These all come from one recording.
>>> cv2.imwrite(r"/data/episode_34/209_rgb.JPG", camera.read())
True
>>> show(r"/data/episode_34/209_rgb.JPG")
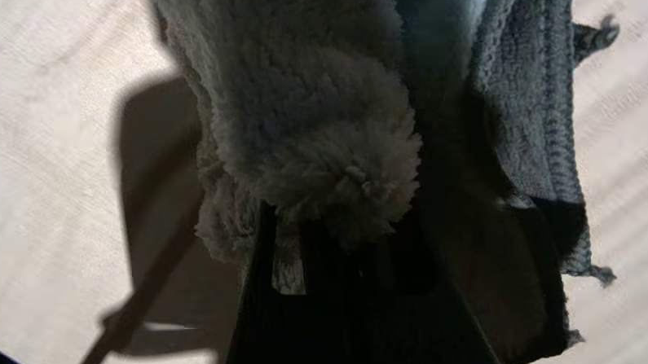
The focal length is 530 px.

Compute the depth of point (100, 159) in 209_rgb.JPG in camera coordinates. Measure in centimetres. 15.2
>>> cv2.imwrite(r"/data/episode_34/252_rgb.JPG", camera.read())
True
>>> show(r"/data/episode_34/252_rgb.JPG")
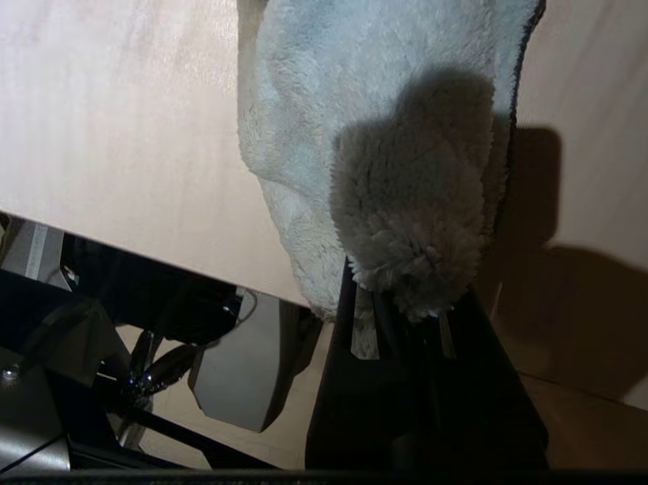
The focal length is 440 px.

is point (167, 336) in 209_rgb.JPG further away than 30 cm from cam No
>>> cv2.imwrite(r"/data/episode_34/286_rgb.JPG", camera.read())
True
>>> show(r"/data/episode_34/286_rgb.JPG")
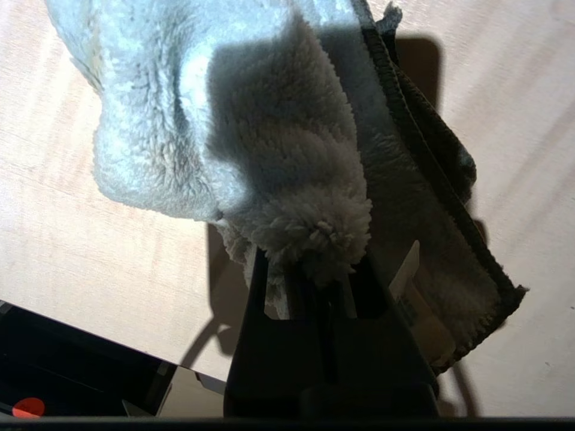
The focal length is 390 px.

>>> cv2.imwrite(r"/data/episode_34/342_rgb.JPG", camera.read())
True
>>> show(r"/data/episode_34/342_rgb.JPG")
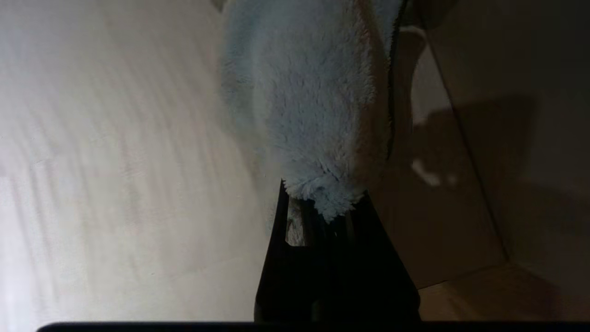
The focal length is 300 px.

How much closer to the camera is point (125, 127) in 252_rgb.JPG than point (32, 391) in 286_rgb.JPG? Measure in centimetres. 10.8
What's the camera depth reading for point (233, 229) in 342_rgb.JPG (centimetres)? 24.9
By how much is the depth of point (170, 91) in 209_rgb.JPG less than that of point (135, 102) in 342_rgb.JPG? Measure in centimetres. 10.7
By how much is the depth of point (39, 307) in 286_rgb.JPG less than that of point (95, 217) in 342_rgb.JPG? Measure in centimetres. 6.3
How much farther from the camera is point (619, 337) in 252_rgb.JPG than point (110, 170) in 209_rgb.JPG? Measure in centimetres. 4.0
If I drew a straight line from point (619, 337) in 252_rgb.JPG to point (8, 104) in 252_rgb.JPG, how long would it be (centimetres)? 29.1
